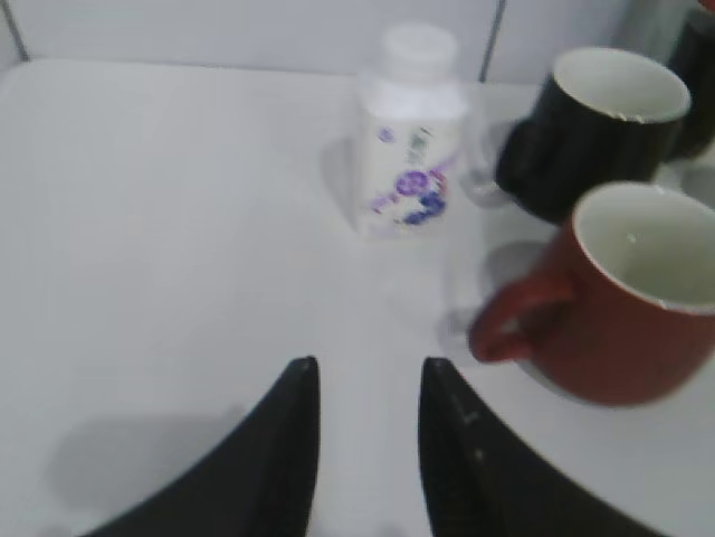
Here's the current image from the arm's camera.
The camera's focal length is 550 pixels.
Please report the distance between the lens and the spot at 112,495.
237 millimetres
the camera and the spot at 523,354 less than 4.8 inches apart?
no
